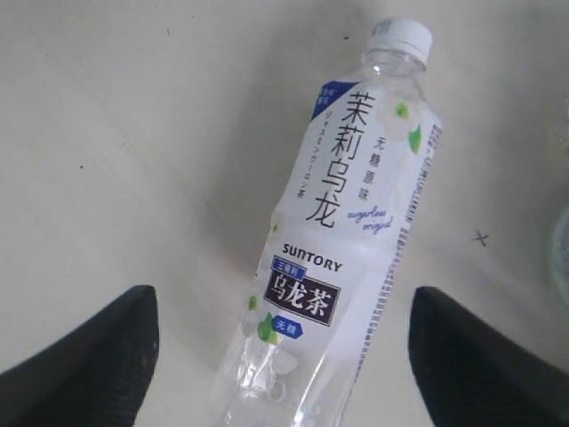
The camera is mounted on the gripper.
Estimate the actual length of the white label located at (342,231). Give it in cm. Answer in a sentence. The true length of the white label located at (342,231), not its pixel size, is 12.4 centimeters.
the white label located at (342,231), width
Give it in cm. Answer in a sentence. Measured across, the white label located at (342,231) comes to 5.9 centimeters.
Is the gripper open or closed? The gripper is open, with its two dark fingers spread apart.
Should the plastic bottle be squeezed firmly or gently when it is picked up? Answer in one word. Gently
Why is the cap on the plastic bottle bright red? The bottle's cap is white, not red.
